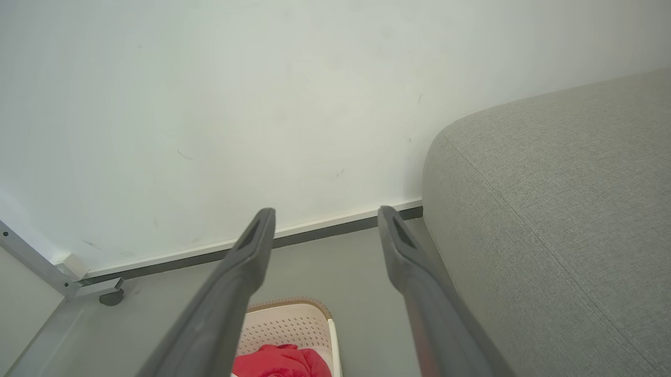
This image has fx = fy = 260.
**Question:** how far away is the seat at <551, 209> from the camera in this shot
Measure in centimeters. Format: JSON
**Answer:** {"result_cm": 25.9}

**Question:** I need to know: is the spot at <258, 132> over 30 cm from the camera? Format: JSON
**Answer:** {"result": true}

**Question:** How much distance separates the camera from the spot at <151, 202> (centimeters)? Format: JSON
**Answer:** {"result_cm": 70.2}

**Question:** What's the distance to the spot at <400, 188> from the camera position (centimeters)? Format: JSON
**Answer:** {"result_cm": 69.3}

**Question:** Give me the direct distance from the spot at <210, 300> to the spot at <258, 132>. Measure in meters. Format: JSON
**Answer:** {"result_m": 0.585}

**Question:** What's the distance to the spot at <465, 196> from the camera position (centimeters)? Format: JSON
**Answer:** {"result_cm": 36.9}

